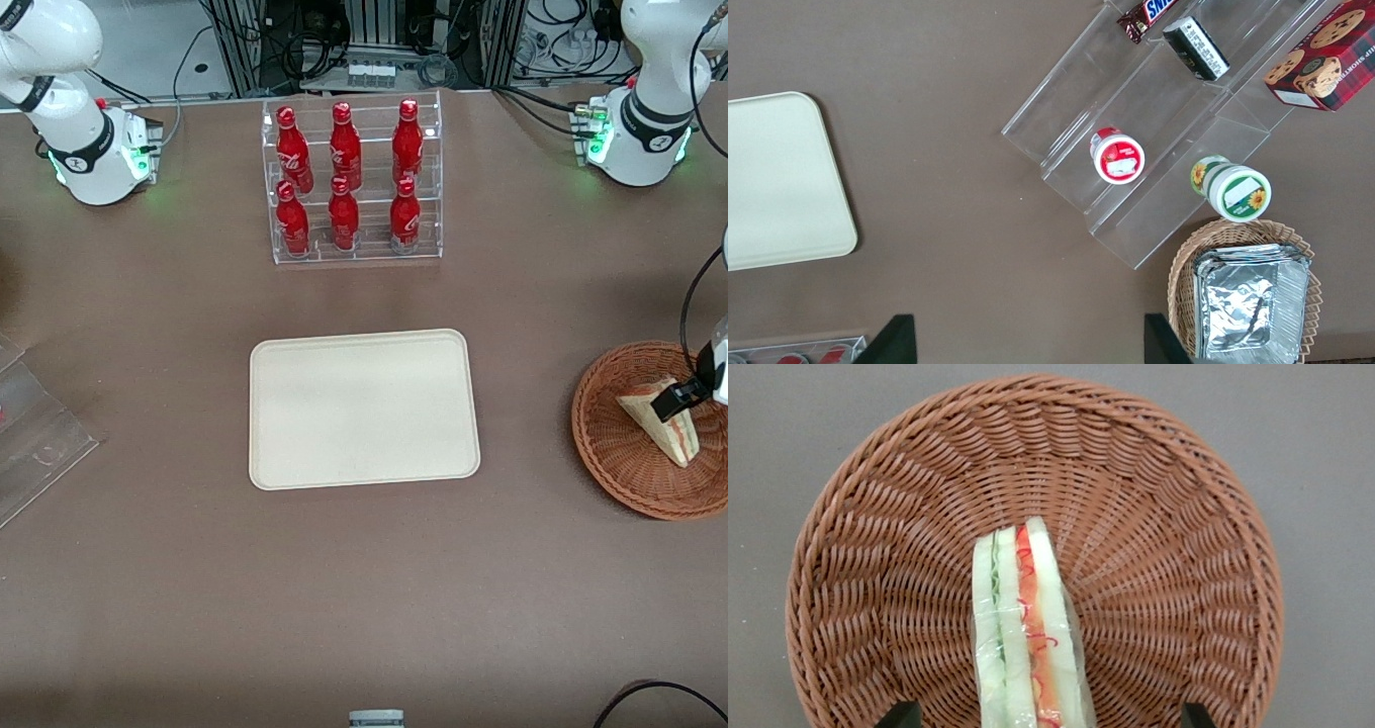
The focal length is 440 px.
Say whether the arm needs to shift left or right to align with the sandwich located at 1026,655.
Left

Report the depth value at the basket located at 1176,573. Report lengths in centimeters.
~30.0 cm

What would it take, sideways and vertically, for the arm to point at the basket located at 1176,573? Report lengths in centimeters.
Right 7.3 cm, then up 2.5 cm

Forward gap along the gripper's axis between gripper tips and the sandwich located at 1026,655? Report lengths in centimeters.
~5.8 cm

